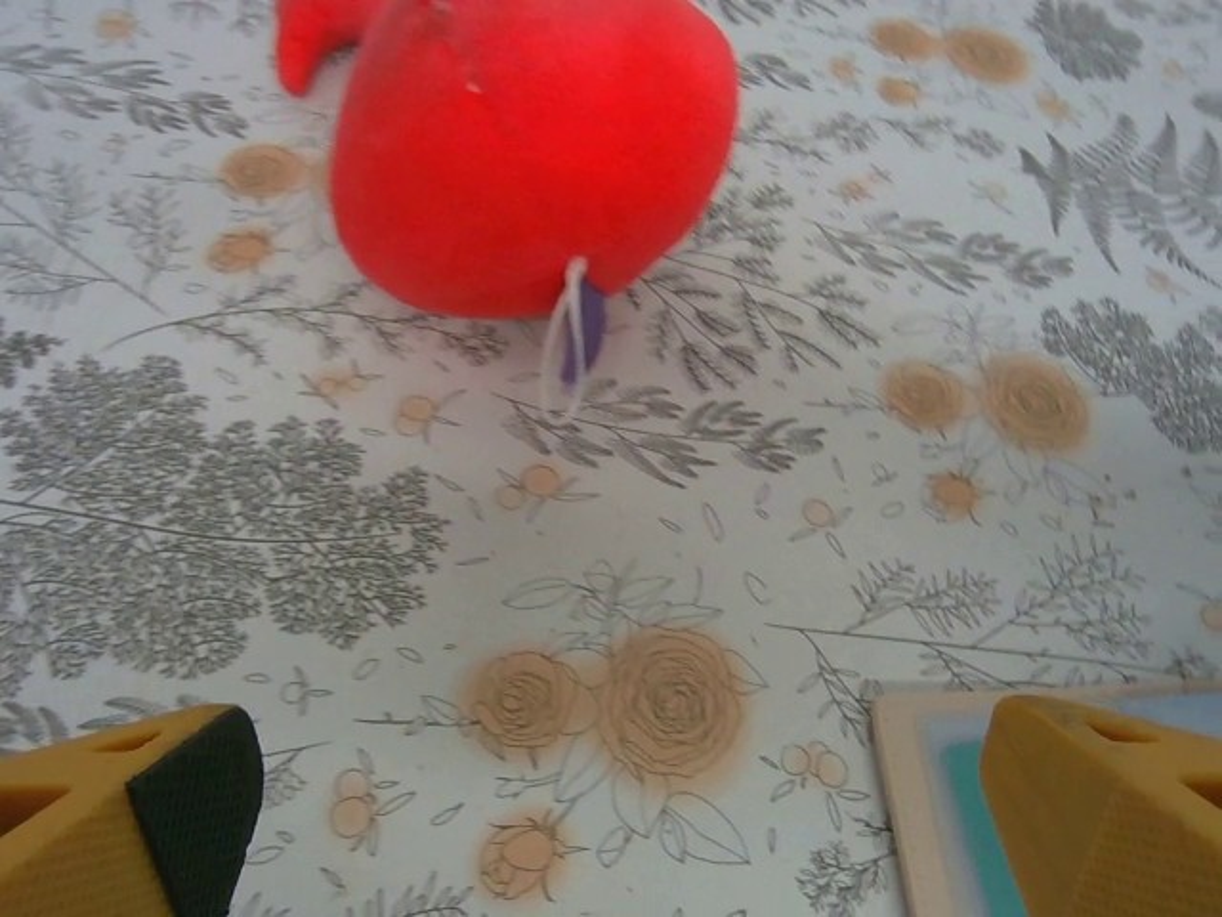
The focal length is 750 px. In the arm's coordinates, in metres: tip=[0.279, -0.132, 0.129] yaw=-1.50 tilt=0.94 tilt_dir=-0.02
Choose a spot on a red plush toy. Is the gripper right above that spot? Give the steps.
Red plush toy: at (526, 144)
Where the gripper would land: (566, 805)
Offset right in the image: about -0.017 m
Offset up in the image: about 0.143 m
Image right, in the arm's axes = (cos(yaw), sin(yaw)) = (cos(-1.50), sin(-1.50)) = (0.071, -0.997)
Image up, in the arm's axes = (-sin(yaw), cos(yaw)) = (0.997, 0.071)
Move = offset right * image right + offset up * image up = -0.017 * (0.071, -0.997) + 0.143 * (0.997, 0.071) = (0.141, 0.027) m
Target = tip + move = (0.279, -0.132) + (0.141, 0.027) = (0.420, -0.105) m
Length of the move = sqrt(0.141^2 + 0.027^2) = 0.144 m
Lined up (within 0.02 m)? 0.144 >= 0.02, so no
